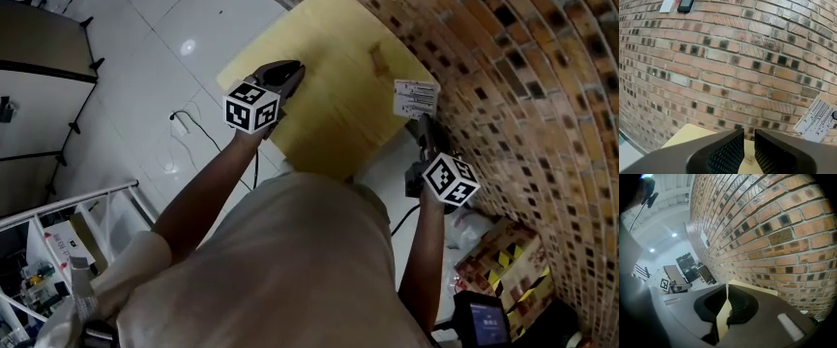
How far does the surface at (683, 62) lie from the point of view of this shot? It's roughly 535 mm from the lens.
Looking at this photo, is the card seen at (816, 119) or the surface at (819, 33) farther from where the picture was taken? The surface at (819, 33) is further away.
What is the depth value of the surface at (659, 77)? The depth is 589 mm.
Which is nearest the camera out of the surface at (682, 64) and the surface at (774, 30)? the surface at (774, 30)
